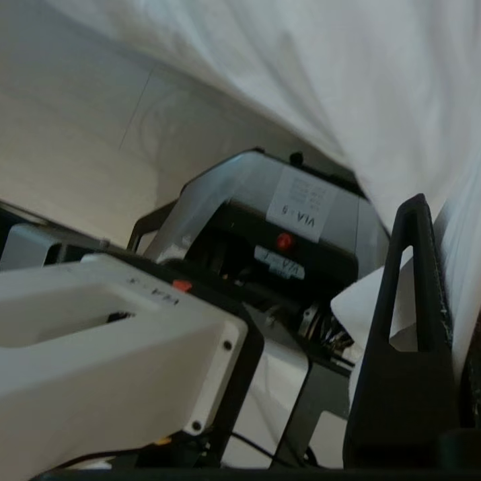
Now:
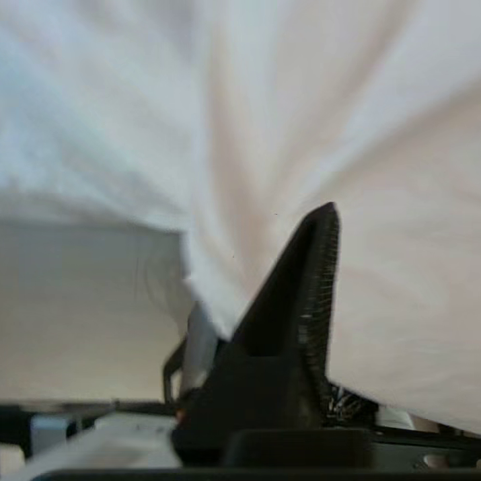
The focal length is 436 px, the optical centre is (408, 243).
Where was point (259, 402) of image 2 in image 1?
on the gripper
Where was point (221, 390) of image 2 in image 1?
on the gripper
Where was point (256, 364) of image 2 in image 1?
on the gripper
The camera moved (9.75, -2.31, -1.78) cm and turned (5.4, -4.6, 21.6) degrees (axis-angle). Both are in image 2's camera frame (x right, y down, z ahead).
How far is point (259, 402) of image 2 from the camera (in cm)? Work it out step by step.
In image 1: it moves with the camera, so can't triangulate
Depth ≈ 6.6 cm
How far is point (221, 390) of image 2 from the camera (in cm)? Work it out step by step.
In image 1: it moves with the camera, so can't triangulate
Depth ≈ 6.8 cm
